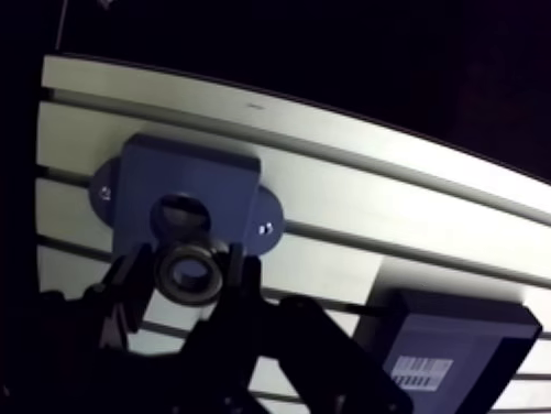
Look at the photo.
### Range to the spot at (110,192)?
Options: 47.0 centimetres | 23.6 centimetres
23.6 centimetres

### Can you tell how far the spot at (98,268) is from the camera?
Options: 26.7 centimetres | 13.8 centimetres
26.7 centimetres

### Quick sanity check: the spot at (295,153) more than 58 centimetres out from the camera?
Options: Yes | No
No

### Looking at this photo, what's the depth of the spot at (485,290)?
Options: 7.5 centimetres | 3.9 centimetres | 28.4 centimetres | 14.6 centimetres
28.4 centimetres

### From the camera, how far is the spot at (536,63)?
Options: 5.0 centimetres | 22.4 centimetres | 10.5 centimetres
22.4 centimetres

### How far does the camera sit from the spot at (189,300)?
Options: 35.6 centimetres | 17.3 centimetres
17.3 centimetres

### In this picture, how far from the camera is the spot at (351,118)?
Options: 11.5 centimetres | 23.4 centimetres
23.4 centimetres

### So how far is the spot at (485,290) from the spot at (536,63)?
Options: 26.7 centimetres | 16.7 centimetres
16.7 centimetres

